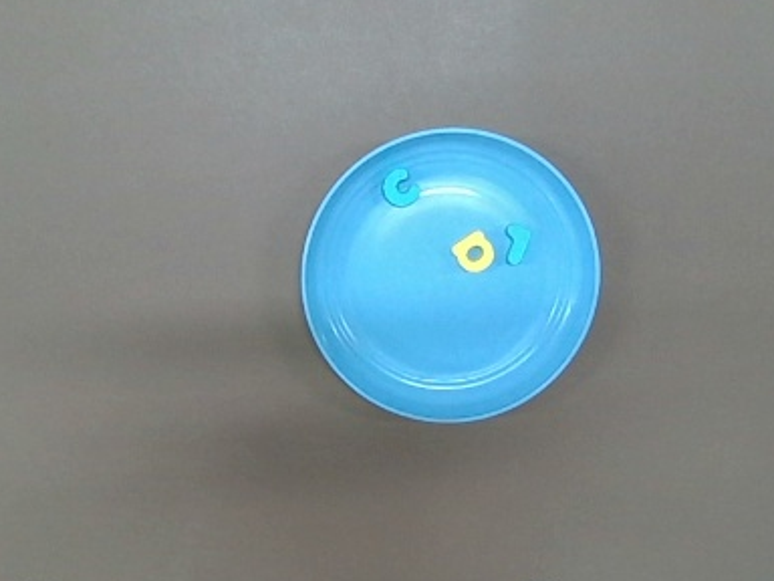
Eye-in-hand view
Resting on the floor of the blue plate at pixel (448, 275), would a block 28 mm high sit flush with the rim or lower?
No.
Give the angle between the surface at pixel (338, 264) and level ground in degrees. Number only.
23
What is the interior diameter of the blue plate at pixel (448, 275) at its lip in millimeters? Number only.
185
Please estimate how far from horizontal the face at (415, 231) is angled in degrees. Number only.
1
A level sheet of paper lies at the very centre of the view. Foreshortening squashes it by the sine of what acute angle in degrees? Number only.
80
